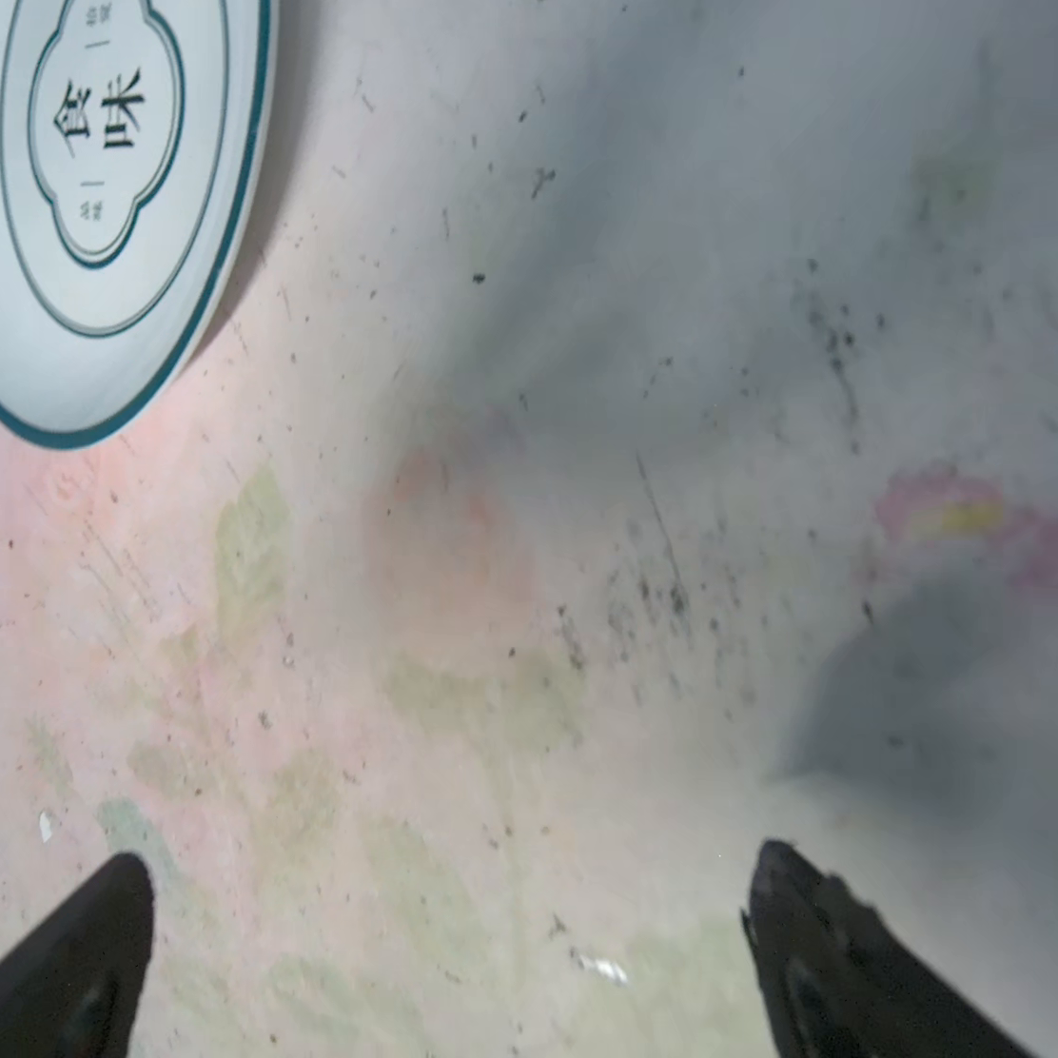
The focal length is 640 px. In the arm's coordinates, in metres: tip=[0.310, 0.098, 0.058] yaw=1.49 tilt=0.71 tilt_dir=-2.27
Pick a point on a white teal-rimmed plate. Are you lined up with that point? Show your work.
White teal-rimmed plate: at (91, 29)
Going straight down, the gripper lands at: (562, 758)
Gap right in the picture ~ -0.150 m
Gap up in the picture ~ 0.178 m
Picture right, in the arm's axes = (cos(yaw), sin(yaw)) = (cos(1.49), sin(1.49)) = (0.081, 0.997)
Picture up, in the arm's axes = (-sin(yaw), cos(yaw)) = (-0.997, 0.081)
Move = gap right * picture right + gap up * picture up = -0.150 * (0.081, 0.997) + 0.178 * (-0.997, 0.081) = (-0.190, -0.135) m
Target = tip + move = (0.310, 0.098) + (-0.190, -0.135) = (0.120, -0.037) m
Length of the move = sqrt((-0.190)**2 + (-0.135)**2) = 0.233 m
Lined up (within 0.02 m)? 0.233 >= 0.02, so no
